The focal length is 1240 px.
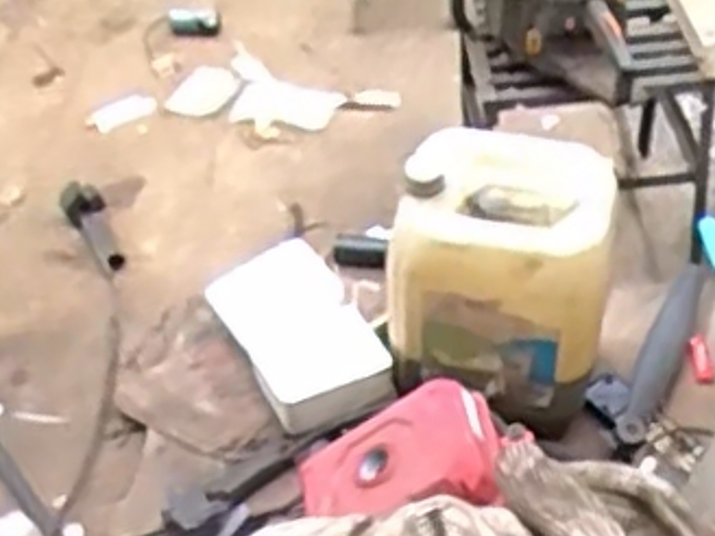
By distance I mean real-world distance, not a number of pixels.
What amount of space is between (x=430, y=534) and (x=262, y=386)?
1.06m

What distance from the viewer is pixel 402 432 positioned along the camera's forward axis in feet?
4.75

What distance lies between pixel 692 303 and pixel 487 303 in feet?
1.41

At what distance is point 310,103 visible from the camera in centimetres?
245.7

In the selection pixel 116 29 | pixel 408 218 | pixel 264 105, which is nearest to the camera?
pixel 408 218

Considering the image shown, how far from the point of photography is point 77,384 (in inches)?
75.48

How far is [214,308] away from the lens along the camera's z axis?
1830 mm

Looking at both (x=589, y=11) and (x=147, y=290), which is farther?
(x=147, y=290)

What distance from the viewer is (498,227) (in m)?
1.52

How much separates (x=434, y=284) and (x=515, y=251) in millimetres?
113

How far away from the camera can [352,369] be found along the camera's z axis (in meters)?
1.81

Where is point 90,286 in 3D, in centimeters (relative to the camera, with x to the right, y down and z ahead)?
(-46.2, 3.3, 223.7)

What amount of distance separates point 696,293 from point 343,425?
588 millimetres

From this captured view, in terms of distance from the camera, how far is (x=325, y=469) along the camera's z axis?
1.47m

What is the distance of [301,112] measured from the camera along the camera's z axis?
2.45m

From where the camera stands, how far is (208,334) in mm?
1853

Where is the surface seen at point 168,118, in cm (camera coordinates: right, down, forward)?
(-36.0, -28.9, 245.5)

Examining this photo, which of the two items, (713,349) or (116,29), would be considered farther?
(116,29)

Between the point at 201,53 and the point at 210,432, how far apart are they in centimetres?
120.6

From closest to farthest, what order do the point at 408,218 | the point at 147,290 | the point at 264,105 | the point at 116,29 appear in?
the point at 408,218, the point at 147,290, the point at 264,105, the point at 116,29

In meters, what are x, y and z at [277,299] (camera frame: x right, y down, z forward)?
(-0.114, 0.046, 1.839)

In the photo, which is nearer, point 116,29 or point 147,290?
point 147,290

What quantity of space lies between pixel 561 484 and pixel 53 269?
5.699 ft
